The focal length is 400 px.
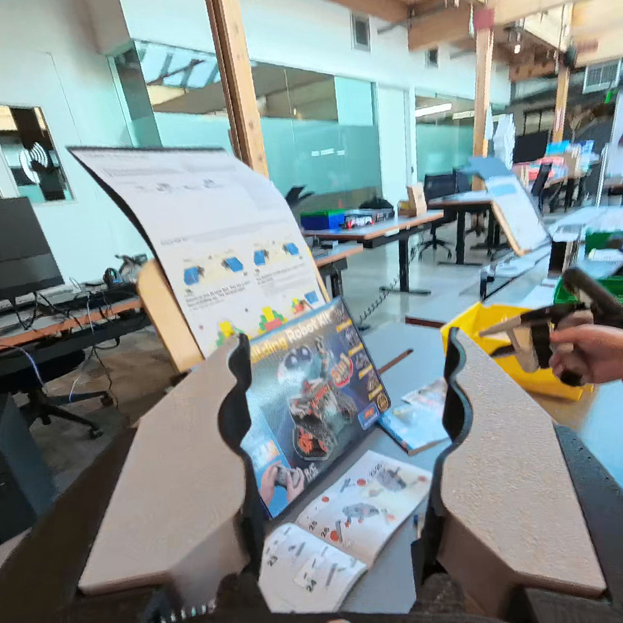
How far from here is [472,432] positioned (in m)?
0.082

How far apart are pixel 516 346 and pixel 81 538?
0.587 meters

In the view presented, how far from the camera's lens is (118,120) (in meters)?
4.631

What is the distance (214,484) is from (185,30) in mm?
5213

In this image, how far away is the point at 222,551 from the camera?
65mm

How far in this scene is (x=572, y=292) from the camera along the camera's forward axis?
574 millimetres

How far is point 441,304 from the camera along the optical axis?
1.324 m

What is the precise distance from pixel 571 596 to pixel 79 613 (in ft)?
0.237

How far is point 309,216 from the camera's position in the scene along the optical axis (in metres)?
3.255

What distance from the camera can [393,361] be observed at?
93.7 cm

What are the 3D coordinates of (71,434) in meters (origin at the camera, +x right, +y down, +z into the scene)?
(-1.295, 0.697, 2.257)

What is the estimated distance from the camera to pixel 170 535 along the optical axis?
65 millimetres

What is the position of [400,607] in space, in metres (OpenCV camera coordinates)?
(0.095, 0.313, 0.370)

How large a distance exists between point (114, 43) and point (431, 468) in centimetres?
495.5

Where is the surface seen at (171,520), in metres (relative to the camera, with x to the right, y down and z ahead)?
(-0.024, 0.037, 0.068)

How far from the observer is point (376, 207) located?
3.643 meters
